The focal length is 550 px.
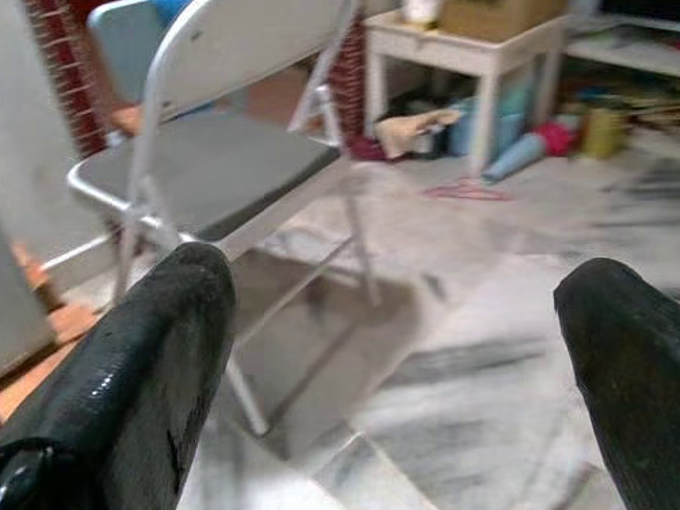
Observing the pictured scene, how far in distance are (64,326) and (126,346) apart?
0.948 meters

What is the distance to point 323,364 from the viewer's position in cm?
107.4

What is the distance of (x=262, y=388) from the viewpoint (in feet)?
3.395

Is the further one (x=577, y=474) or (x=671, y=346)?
(x=577, y=474)

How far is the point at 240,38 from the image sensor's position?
2.180 ft

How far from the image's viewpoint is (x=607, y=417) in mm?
82

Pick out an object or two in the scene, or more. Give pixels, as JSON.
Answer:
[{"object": "white side table", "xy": [473, 42]}, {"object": "white folding chair", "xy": [209, 158]}]

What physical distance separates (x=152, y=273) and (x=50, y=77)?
1192 millimetres

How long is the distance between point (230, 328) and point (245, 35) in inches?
25.40

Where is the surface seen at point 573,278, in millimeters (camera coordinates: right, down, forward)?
(42, 4, 98)

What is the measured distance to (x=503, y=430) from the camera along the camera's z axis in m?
0.933

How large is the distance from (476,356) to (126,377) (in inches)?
41.85

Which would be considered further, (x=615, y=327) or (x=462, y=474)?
(x=462, y=474)

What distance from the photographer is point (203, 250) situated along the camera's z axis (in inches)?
3.80

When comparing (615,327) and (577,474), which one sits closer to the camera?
(615,327)

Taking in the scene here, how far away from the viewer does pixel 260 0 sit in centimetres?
64.2

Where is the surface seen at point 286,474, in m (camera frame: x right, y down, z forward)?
(-0.088, 0.359, 0.896)

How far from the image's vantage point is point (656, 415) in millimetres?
70
